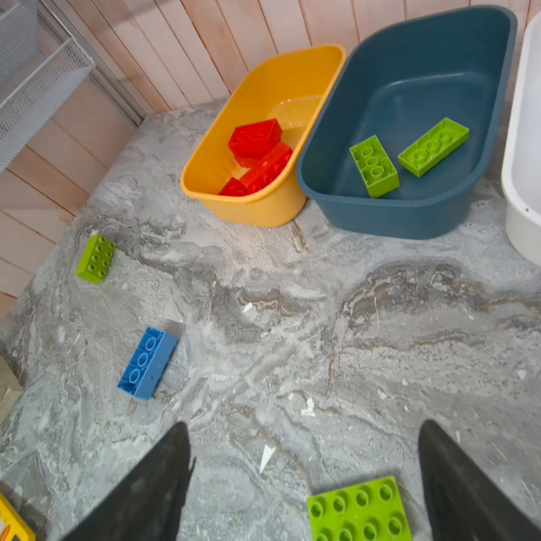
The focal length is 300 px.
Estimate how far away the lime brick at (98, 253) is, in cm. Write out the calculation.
True span: about 6.8 cm
Edge pixels: (88, 280), (105, 238)
Span in the image = sqrt((105 - 88)^2 + (280 - 238)^2) = 45 px
Depth = focal length * true span / span in the image = 300 * 6.8 / 45 = 45.3 cm
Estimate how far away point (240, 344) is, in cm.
31.6
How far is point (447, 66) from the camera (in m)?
0.36
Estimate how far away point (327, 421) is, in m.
0.25
